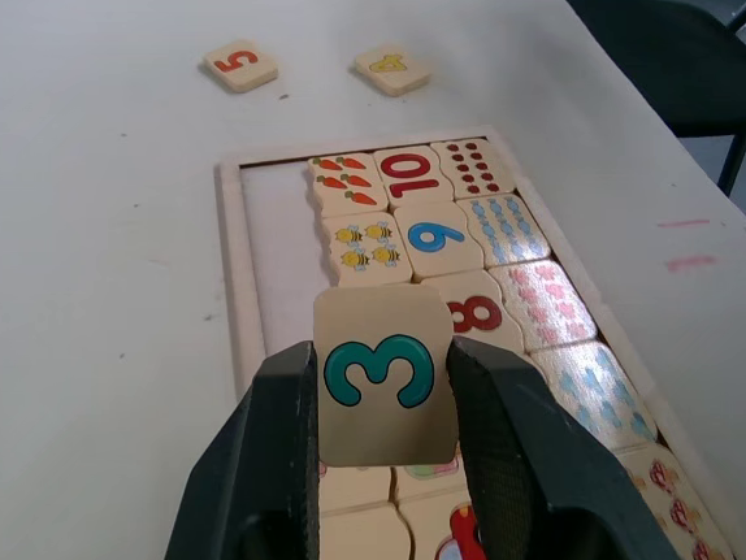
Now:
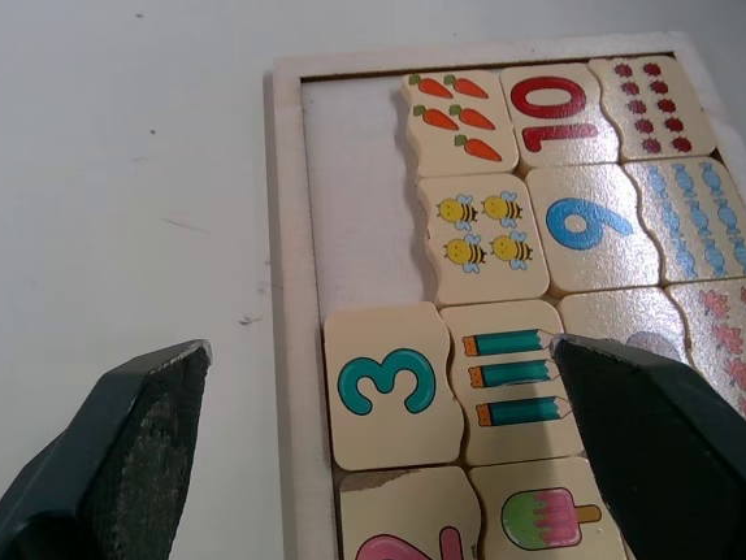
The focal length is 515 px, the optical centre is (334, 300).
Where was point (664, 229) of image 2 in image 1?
[485, 236]
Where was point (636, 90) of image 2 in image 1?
[461, 158]
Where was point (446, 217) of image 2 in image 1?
[341, 239]
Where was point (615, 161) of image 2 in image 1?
[451, 200]
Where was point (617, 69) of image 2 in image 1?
[449, 147]
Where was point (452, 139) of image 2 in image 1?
[343, 194]
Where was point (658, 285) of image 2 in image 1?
[483, 268]
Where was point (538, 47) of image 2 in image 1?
[398, 138]
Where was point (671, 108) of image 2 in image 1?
[484, 167]
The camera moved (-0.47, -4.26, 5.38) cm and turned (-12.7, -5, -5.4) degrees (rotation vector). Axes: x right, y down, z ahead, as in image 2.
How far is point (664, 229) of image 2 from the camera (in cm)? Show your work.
Match in image 1: (485, 236)
Lens distortion: small
Corrected for the turn = (485, 236) rotated by (12.7, 5, 5.4) degrees = (556, 129)
Parallax in x = 556 - 664 = -108 px
Pixels from centre = 556 - 334 = 222 px
Depth = (focal length * move right - pixels from centre * move ahead) / parallax = (515 * (-0.47) - 222 * 5.38) / (-108) = (-242.05 - 1194.36) / (-108) = -1436.41 / (-108) = 13.3 cm
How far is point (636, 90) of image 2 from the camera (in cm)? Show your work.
Match in image 1: (461, 158)
Lens distortion: small
Corrected for the turn = (461, 158) rotated by (12.7, 5, 5.4) degrees = (544, 36)
Parallax in x = 544 - 636 = -92 px
Pixels from centre = 544 - 334 = 210 px
Depth = (focal length * move right - pixels from centre * move ahead) / parallax = (515 * (-0.47) - 210 * 5.38) / (-92) = (-242.05 - 1129.8) / (-92) = -1371.85 / (-92) = 14.9 cm
